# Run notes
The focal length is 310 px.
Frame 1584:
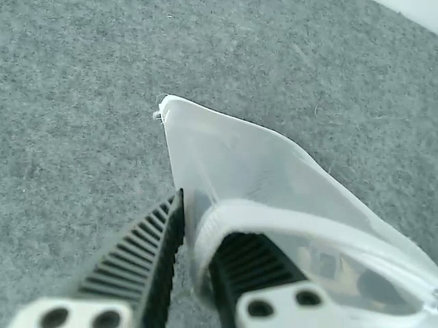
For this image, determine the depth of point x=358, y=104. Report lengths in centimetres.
37.5 cm.
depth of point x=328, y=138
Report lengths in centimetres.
35.1 cm.
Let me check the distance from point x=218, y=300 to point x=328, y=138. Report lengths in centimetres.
29.5 cm.
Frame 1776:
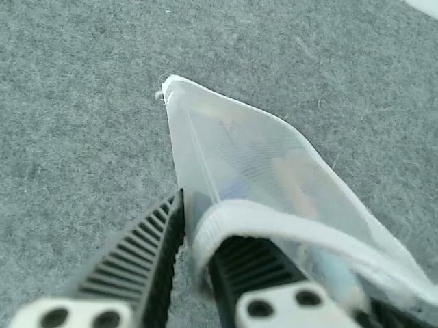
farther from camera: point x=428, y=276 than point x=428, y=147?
No.
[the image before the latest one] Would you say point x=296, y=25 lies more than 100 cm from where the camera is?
No.
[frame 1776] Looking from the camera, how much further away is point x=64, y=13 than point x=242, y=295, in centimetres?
24.3 cm.
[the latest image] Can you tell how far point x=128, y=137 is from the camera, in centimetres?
29.9 cm.
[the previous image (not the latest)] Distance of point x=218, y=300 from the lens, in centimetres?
9.2 cm.
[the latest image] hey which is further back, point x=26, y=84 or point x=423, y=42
Point x=423, y=42.
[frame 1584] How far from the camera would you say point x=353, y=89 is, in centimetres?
37.9 cm.
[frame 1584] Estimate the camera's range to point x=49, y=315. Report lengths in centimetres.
7.0 cm.
